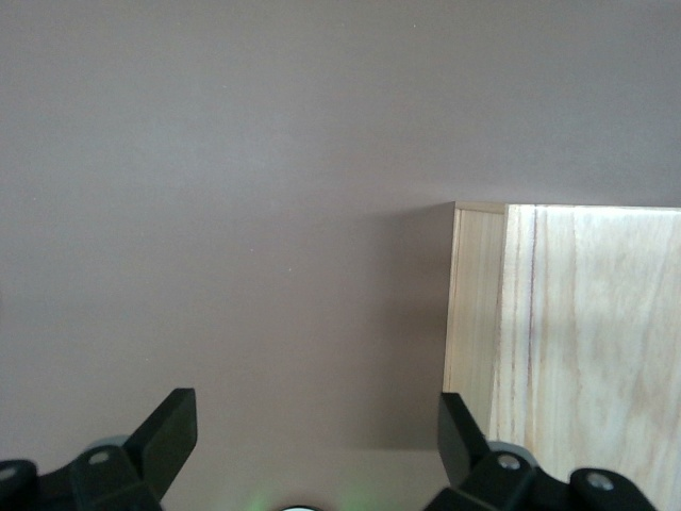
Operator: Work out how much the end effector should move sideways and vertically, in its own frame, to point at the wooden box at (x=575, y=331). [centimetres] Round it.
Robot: 25 centimetres right, 4 centimetres down
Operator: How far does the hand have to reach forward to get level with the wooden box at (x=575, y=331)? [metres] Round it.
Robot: About 0.27 metres
